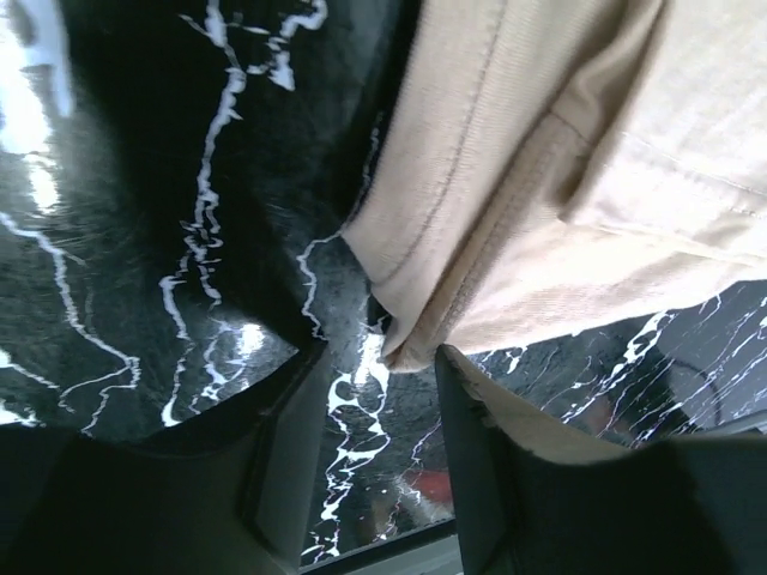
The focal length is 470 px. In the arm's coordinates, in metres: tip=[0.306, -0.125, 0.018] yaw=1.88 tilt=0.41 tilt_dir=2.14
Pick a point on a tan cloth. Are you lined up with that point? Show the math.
Tan cloth: at (571, 176)
Going straight down, the gripper lands at: (369, 333)
Gap right in the picture: about 0.049 m
Gap up in the picture: about 0.057 m
Picture right, in the arm's axes = (cos(yaw), sin(yaw)) = (cos(1.88), sin(1.88)) = (-0.304, 0.953)
Picture up, in the arm's axes = (-sin(yaw), cos(yaw)) = (-0.953, -0.304)
Move = gap right * picture right + gap up * picture up = 0.049 * (-0.304, 0.953) + 0.057 * (-0.953, -0.304) = (-0.069, 0.029) m
Goal = tip + move = (0.306, -0.125) + (-0.069, 0.029) = (0.237, -0.096) m
Distance to move = sqrt((-0.069)^2 + 0.029^2) = 0.075 m
Lined up (within 0.02 m)? 0.075 >= 0.02, so no
